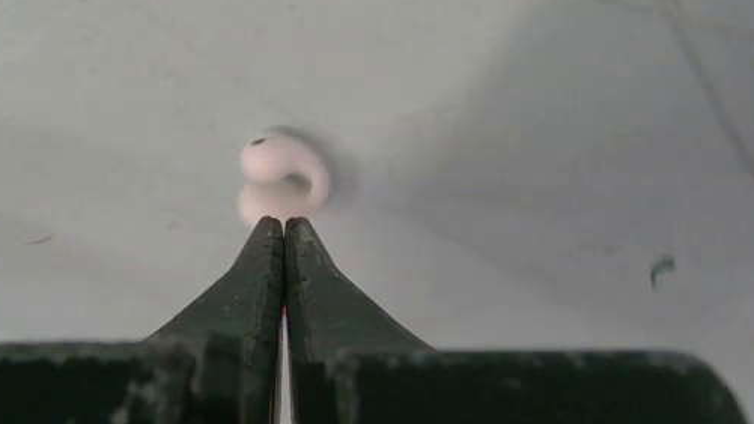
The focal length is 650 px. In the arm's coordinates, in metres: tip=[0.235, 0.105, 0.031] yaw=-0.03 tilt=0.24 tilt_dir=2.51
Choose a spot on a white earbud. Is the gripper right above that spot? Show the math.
White earbud: pixel (282, 164)
Spot straight below the gripper: (299, 163)
Error right in the image ≈ -0.004 m
Error up in the image ≈ -0.001 m
Image right, in the arm's axes = (cos(yaw), sin(yaw)) = (cos(-0.03), sin(-0.03)) = (1.000, -0.030)
Image up, in the arm's axes = (-sin(yaw), cos(yaw)) = (0.030, 1.000)
Move = error right × image right + error up × image up = -0.004 × (1.000, -0.030) + (-0.001) × (0.030, 1.000) = (-0.004, -0.001) m
Goal = tip + move = (0.235, 0.105) + (-0.004, -0.001) = (0.231, 0.104) m
Length of the move = √((-0.004)² + (-0.001)²) = 0.004 m
Lined up (within 0.02 m)? 0.004 < 0.02, so yes
